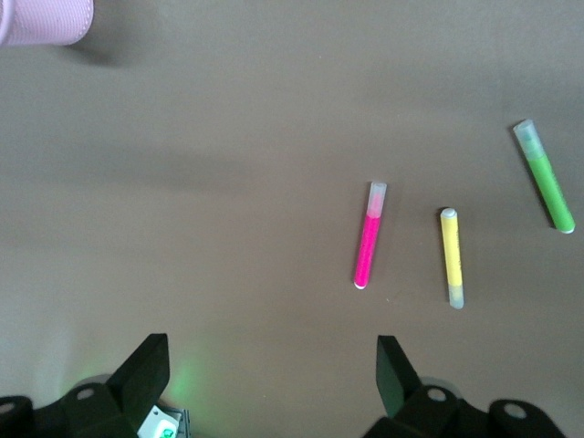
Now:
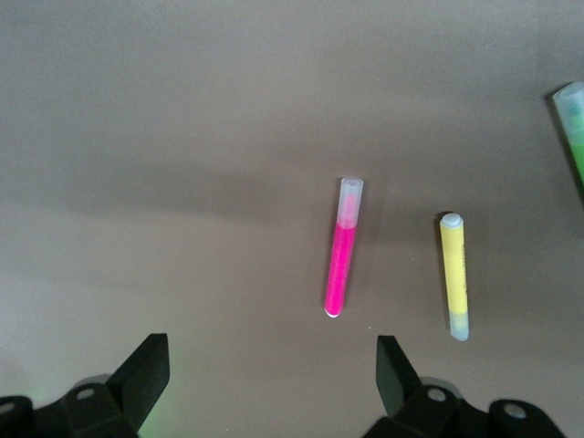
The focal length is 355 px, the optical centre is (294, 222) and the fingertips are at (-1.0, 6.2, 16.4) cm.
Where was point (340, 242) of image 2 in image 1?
[368, 230]
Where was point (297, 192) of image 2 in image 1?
[339, 191]
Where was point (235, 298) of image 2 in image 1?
[286, 274]
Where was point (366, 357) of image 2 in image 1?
[384, 326]
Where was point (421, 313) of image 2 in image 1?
[427, 286]
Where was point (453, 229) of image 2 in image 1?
[450, 219]
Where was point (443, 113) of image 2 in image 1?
[442, 136]
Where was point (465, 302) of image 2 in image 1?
[460, 276]
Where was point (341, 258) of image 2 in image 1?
[369, 241]
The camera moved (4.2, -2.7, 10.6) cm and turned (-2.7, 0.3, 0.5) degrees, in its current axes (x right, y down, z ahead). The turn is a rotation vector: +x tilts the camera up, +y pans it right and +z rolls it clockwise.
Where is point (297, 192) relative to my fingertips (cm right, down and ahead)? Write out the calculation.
Match in image 1: (339, 191)
Lens distortion: small
With the camera's turn undone = (339, 191) rotated by (2.7, -0.3, -0.5) degrees = (337, 174)
Parallax in x = 337 − 297 = 40 px
Pixels from centre = 337 − 294 = 43 px
Depth = (focal length × move right − pixels from centre × move ahead) / parallax = (355 × 4.2 − 43 × 10.6) / 40 = (1491 − 455.8) / 40 = 1035.2 / 40 = 25.9 cm
Right of the camera = (x − centre x) × depth / focal length = (297 − 294) × 25.9 / 355 = 0.2 cm
Down from the camera = (y − centre y) × depth / focal length = (192 − 222) × 25.9 / 355 = -2.2 cm
Offset = (right, down, depth) − fingertips = (0.2, -2.2, 25.9) − (-1.0, 6.2, 16.4) = (1.2, -8.4, 9.5) cm
Would closing now pinch that exact spot? no
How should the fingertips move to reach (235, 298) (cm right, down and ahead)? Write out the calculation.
Match in image 1: (286, 274)
Lens distortion: small
With the camera's turn undone = (286, 274) rotated by (2.7, -0.3, -0.5) degrees = (285, 257)
Parallax in x = 285 − 235 = 50 px
Pixels from centre = 285 − 294 = -9 px
Depth = (focal length × move right − pixels from centre × move ahead) / parallax = (355 × 4.2 − (-9) × 10.6) / 50 = (1491 − (-95.4)) / 50 = 1586.4 / 50 = 31.7 cm
Right of the camera = (x − centre x) × depth / focal length = (235 − 294) × 31.7 / 355 = -5.3 cm
Down from the camera = (y − centre y) × depth / focal length = (298 − 222) × 31.7 / 355 = 6.8 cm
Offset = (right, down, depth) − fingertips = (-5.3, 6.8, 31.7) − (-1.0, 6.2, 16.4) = (-4.3, 0.6, 15.3) cm
Would closing now pinch that exact spot? no
